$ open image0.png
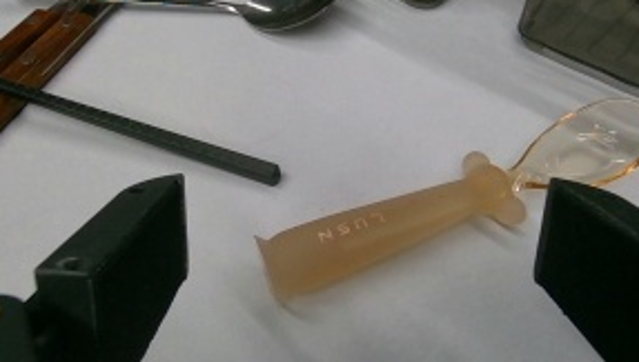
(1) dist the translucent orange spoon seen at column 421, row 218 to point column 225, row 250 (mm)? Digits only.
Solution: 60
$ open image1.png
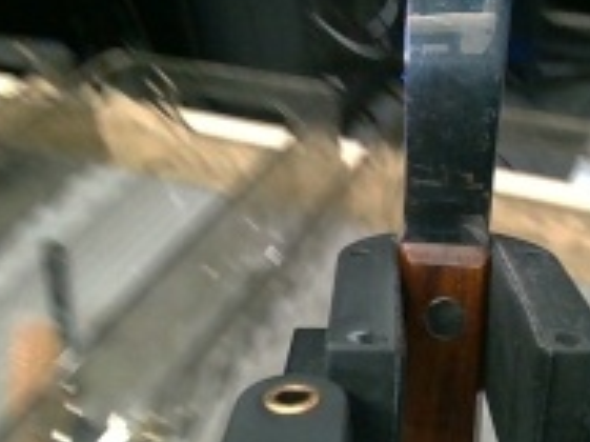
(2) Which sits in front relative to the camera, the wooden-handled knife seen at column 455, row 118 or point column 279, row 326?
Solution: wooden-handled knife seen at column 455, row 118
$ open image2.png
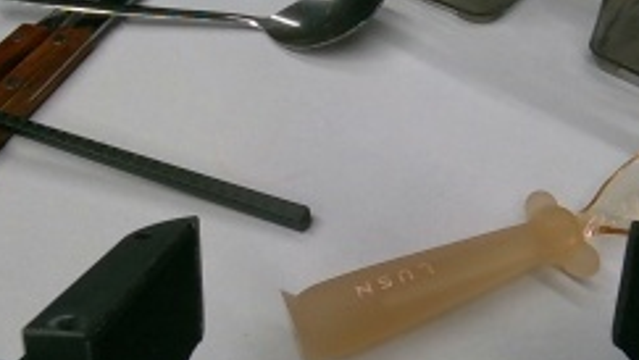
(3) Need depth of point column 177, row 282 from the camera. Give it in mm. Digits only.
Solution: 79
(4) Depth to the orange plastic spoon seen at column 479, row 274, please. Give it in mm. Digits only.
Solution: 137
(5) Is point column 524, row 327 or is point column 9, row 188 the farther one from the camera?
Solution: point column 9, row 188
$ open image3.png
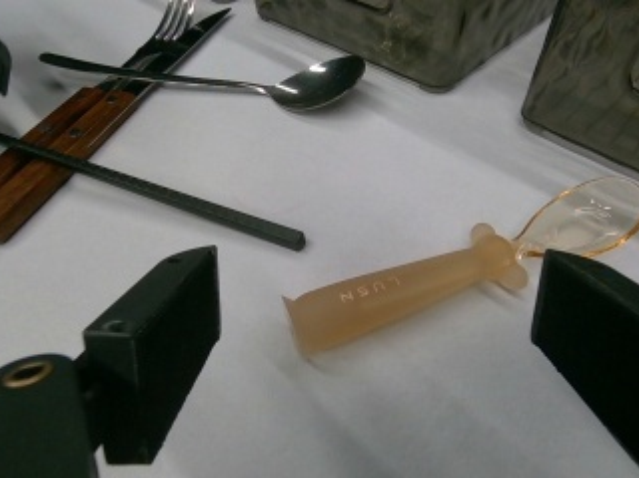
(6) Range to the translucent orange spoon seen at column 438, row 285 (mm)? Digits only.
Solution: 137
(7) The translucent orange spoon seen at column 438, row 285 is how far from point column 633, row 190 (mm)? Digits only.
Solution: 94
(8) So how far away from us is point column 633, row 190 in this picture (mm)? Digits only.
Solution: 163
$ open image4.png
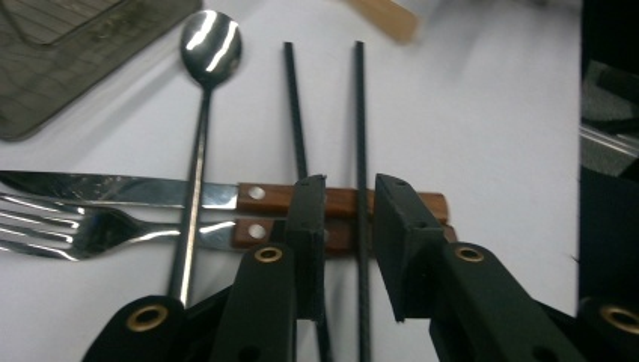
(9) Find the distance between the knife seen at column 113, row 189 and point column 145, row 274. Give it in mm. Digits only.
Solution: 42
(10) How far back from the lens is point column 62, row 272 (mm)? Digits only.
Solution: 130
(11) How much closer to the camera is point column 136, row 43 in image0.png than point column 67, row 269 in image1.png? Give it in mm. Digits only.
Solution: 174
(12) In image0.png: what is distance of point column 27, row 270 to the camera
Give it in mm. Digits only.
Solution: 150
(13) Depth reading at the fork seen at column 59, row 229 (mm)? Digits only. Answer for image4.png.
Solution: 135
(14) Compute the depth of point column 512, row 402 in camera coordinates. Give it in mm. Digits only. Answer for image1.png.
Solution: 78
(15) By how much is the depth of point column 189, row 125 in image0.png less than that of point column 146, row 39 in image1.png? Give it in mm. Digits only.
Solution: 1442
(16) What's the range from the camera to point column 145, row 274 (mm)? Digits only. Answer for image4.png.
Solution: 133
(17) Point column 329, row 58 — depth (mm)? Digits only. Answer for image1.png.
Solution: 1573
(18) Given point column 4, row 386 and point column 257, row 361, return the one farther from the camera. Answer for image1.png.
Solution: point column 4, row 386
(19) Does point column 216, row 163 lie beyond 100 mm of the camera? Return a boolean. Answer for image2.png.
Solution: True
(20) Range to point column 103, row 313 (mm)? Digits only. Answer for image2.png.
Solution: 62
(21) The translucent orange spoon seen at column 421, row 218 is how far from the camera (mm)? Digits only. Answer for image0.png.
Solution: 140
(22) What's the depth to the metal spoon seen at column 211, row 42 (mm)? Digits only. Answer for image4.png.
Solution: 189
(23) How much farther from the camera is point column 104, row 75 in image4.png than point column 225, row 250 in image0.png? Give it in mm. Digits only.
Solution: 33
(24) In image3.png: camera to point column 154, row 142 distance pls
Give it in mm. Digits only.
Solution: 211
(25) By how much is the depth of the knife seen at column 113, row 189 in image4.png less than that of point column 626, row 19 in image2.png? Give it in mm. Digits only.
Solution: 35
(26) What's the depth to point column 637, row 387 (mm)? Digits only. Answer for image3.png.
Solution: 67
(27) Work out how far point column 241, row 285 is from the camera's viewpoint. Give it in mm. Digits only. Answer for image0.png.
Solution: 141
